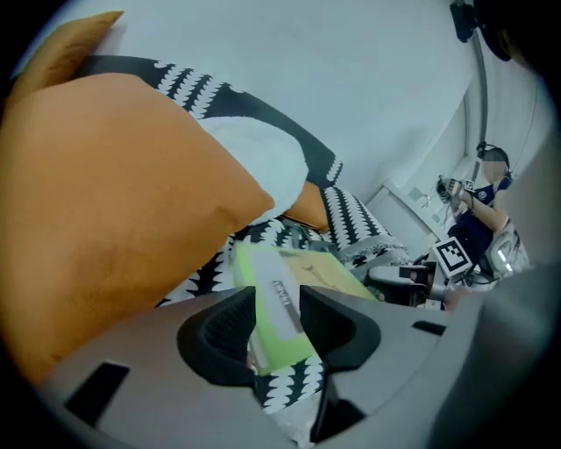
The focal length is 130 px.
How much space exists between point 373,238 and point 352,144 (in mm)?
486

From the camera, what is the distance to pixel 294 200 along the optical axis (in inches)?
14.20

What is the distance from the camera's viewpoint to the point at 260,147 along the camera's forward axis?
13.31 inches

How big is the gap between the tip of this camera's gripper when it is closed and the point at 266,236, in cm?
20.3

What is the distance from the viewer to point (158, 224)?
82 mm

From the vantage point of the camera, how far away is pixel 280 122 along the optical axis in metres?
0.399

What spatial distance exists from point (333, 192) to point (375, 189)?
51.2 centimetres

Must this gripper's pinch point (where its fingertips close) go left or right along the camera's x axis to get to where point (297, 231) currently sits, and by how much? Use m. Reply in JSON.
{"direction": "right", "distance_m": 0.046}

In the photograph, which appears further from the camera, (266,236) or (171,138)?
(266,236)

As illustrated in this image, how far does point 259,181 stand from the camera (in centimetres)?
31.0

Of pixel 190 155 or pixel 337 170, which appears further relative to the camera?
pixel 337 170

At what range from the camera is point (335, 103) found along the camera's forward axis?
0.412 metres

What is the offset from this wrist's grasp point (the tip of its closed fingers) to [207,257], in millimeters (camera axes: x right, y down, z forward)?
(-80, -17, 13)

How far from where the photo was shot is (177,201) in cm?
9.8

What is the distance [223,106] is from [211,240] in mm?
424

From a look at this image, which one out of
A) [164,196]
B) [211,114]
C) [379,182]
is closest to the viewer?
[164,196]

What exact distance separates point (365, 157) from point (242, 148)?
654mm

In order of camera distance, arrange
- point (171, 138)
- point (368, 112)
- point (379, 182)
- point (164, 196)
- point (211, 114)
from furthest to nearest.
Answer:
point (379, 182), point (368, 112), point (211, 114), point (171, 138), point (164, 196)

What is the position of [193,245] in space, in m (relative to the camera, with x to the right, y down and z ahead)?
(-0.077, 0.022, 0.106)

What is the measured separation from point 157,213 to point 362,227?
467 mm

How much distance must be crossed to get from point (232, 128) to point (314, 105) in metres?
0.346

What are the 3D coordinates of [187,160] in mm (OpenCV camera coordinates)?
(-98, -66, 119)

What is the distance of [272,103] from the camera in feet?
1.269

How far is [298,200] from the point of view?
38.3cm

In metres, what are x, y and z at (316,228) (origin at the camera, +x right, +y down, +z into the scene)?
(0.130, 0.022, 0.444)

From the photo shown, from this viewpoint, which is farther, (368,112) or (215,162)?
(368,112)

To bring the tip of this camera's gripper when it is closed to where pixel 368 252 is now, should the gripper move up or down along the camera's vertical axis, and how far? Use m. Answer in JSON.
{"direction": "down", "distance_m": 0.032}
